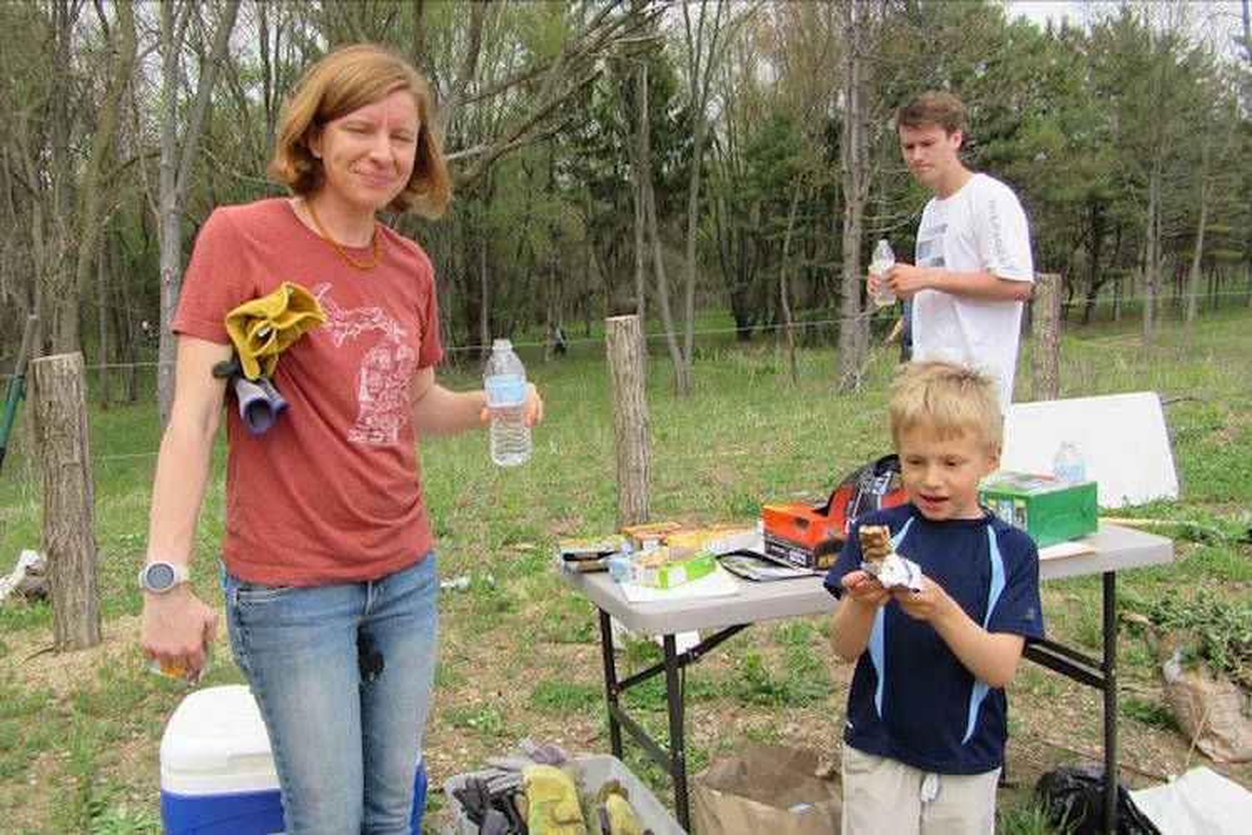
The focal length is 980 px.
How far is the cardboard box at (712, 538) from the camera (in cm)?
303.1
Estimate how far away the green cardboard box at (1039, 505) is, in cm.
277.3
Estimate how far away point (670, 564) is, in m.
2.65
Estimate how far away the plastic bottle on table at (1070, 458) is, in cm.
338.3
